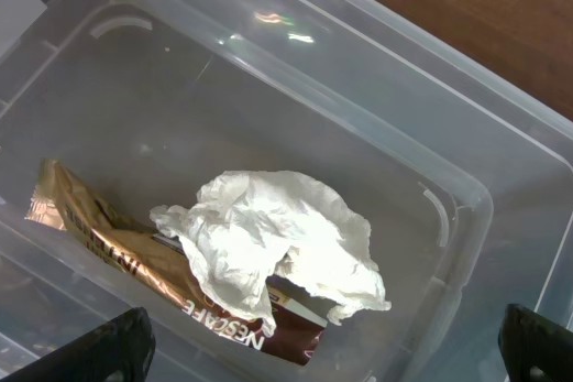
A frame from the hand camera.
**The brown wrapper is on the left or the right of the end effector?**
left

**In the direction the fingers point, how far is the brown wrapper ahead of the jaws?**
94 millimeters

